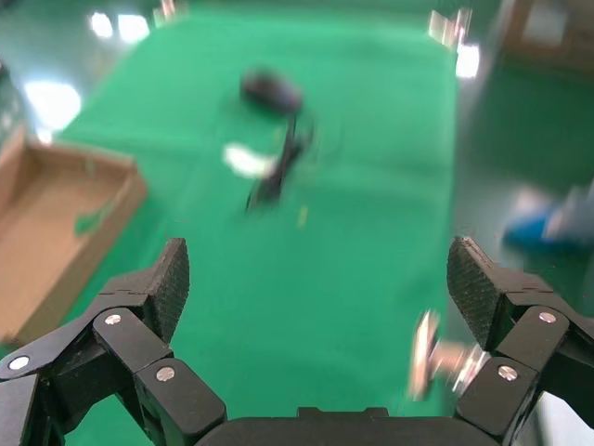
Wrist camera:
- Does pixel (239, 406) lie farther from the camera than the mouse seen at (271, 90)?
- no
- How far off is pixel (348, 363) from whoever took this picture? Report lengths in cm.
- 39.8 centimeters from the camera.
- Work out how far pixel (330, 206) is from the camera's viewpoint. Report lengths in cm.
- 51.4 centimeters or so.
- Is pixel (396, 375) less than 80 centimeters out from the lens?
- yes
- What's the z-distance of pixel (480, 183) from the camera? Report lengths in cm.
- 156.6 centimeters, roughly.
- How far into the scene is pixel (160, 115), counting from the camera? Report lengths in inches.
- Maybe 25.1 inches.
